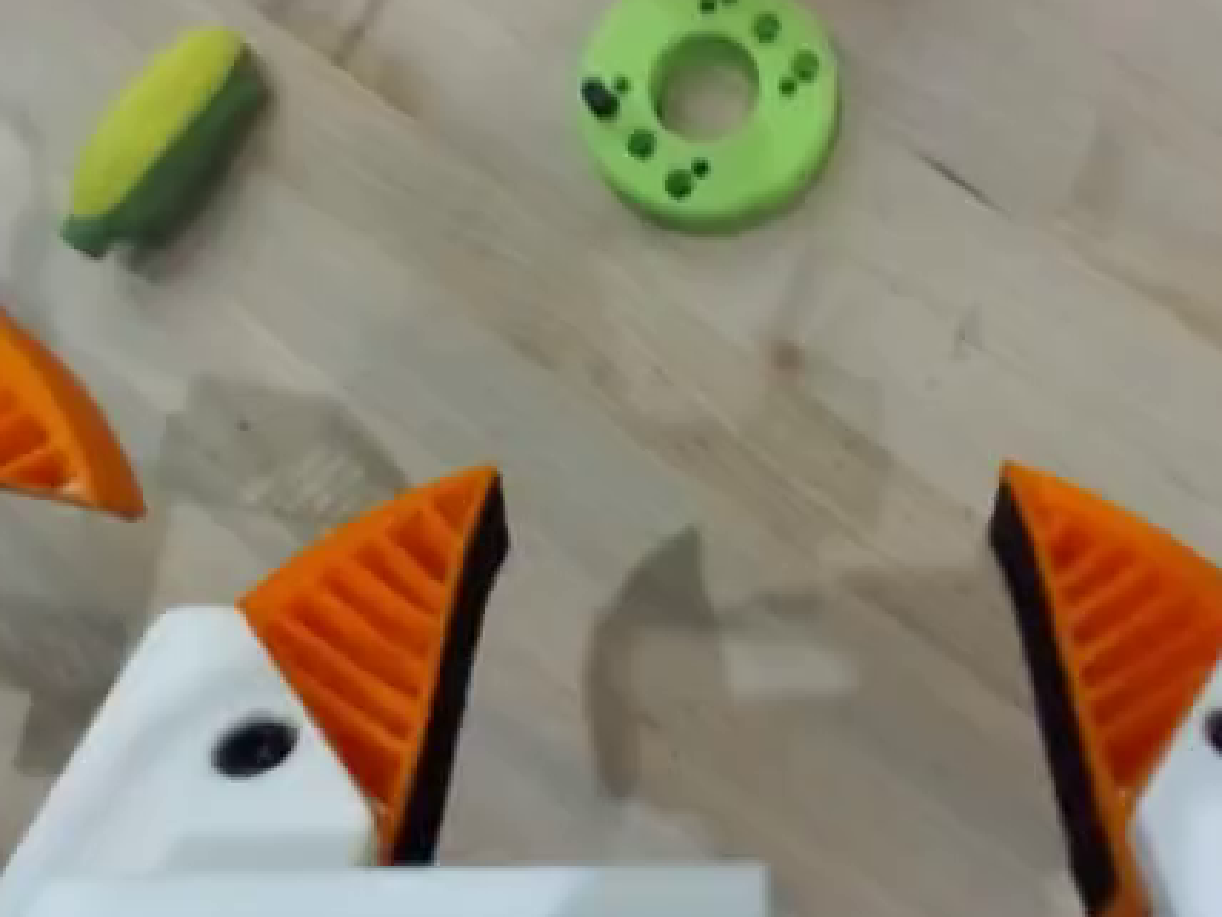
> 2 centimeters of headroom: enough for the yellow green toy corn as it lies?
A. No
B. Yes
A
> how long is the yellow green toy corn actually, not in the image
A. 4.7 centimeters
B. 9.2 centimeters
B
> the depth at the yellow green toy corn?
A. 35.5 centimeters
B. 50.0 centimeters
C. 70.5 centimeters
A
